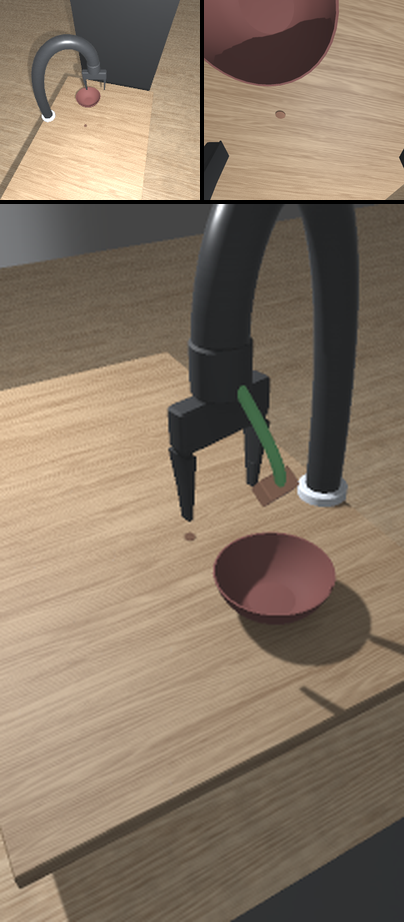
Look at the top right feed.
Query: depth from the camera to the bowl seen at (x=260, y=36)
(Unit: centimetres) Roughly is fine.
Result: 25 centimetres
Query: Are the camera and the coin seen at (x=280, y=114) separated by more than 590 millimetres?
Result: no
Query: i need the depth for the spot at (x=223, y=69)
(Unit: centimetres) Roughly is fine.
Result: 22 centimetres
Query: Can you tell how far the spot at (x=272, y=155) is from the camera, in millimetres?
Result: 445 millimetres
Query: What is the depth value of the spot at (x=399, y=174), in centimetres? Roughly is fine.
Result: 48 centimetres
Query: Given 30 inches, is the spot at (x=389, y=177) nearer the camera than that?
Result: yes
